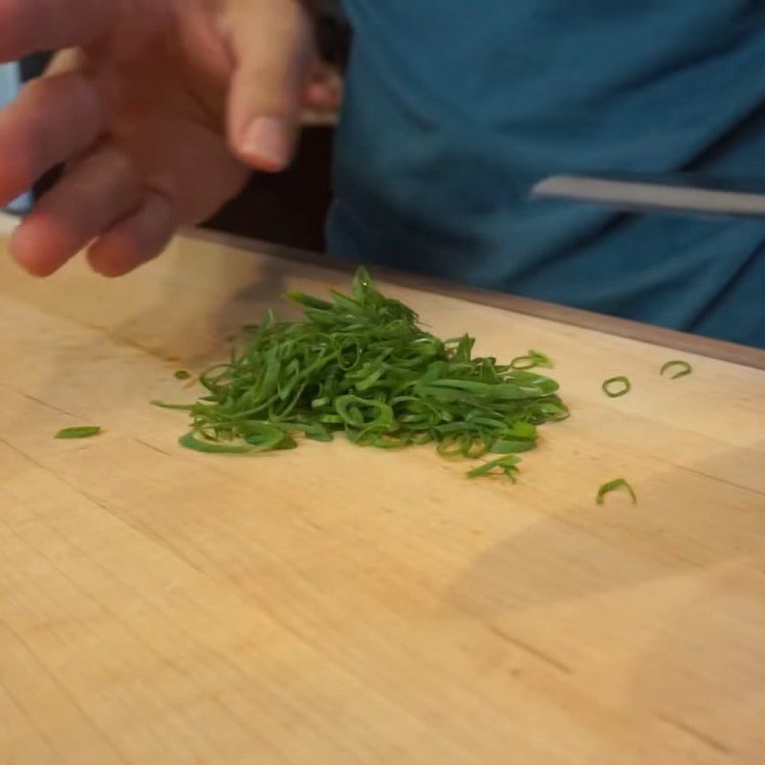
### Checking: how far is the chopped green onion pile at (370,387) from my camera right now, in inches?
19.2in

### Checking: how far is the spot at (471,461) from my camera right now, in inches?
18.2in

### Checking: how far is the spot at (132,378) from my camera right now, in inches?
20.7in

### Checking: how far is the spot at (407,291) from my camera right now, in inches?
24.3in

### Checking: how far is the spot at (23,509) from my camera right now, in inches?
17.0in

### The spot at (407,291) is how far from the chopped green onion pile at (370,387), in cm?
13.7cm

